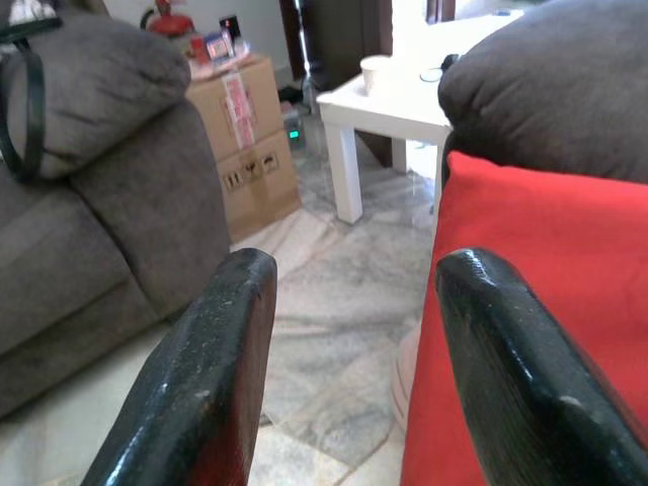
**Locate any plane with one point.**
no plane in this image

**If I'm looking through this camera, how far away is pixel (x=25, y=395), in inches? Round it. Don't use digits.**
twenty-nine inches

